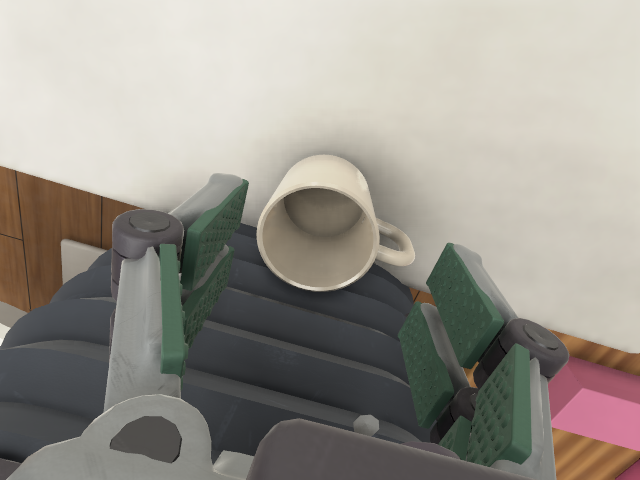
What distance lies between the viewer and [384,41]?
258 mm

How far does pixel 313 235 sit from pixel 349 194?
0.110 m

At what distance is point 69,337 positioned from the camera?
189mm

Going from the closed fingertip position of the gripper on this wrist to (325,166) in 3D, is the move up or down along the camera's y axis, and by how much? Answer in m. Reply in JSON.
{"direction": "up", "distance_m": 0.070}

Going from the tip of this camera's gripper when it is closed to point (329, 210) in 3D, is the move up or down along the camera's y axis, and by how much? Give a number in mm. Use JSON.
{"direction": "up", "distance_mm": 42}

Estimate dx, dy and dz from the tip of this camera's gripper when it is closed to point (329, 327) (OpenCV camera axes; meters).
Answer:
(0.003, 0.044, 0.104)

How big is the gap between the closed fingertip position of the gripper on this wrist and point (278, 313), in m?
0.111

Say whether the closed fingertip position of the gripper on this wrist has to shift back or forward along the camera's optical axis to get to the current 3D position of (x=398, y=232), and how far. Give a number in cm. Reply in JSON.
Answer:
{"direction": "forward", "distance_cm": 15.8}

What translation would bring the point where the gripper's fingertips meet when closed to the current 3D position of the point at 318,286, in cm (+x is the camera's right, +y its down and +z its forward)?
(-0.5, 1.8, 12.4)

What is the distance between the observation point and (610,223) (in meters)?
0.309

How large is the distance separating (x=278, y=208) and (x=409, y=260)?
0.372ft

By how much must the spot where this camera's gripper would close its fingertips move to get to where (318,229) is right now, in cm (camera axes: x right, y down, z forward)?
(-0.5, -2.5, 18.9)

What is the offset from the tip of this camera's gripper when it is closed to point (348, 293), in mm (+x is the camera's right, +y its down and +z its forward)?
(19, 26, 141)

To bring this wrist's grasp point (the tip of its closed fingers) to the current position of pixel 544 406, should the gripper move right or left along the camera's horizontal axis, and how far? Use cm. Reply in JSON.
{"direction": "right", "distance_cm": 4.7}

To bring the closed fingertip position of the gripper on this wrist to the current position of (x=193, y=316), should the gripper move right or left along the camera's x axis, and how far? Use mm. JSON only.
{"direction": "left", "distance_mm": 43}

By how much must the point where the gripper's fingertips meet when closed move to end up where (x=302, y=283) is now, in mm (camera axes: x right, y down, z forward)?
(-16, 16, 124)

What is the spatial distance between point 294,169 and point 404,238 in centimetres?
10.4

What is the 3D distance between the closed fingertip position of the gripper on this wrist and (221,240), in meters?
0.043

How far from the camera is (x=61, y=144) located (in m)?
0.311

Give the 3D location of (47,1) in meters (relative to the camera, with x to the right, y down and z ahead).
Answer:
(-0.202, -0.177, 0.261)
